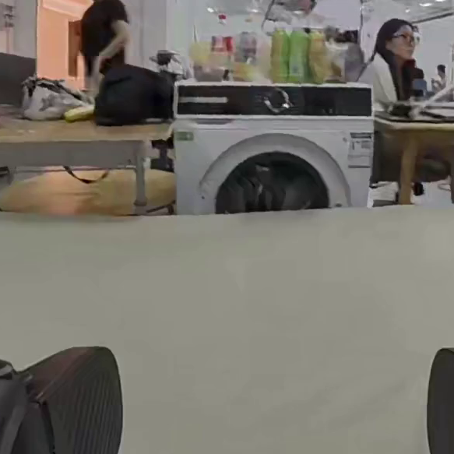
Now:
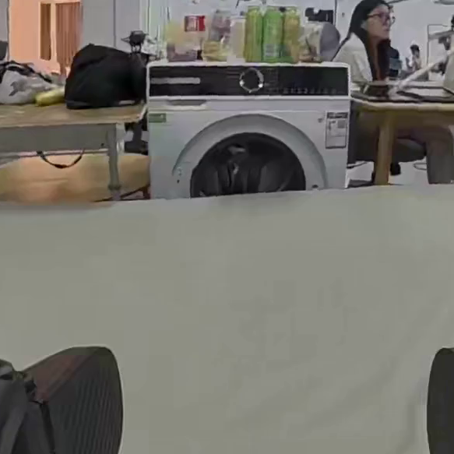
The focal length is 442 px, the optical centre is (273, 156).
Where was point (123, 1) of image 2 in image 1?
[150, 21]
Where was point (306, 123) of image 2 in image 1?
[330, 142]
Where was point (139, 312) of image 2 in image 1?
[165, 321]
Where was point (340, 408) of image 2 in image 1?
[356, 415]
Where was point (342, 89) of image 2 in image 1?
[365, 109]
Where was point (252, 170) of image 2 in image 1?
[277, 189]
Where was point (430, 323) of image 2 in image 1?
[446, 337]
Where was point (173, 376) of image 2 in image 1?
[196, 382]
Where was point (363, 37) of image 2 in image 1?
[387, 58]
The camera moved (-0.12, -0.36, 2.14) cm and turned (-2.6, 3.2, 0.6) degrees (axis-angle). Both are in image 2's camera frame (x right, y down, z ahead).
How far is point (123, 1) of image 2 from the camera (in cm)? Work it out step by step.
Same point in image 1: (150, 21)
Lens distortion: too large to triangulate
Depth by eye ≈ 560.5 cm
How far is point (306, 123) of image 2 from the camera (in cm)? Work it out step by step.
Same point in image 1: (330, 142)
Lens distortion: small
Without the rotation = (330, 142) rotated by (2.6, -3.2, -0.6) degrees = (305, 122)
Disparity in x = 305 - 306 = -1 px, too small to triangulate
Depth by eye ≈ 126.3 cm
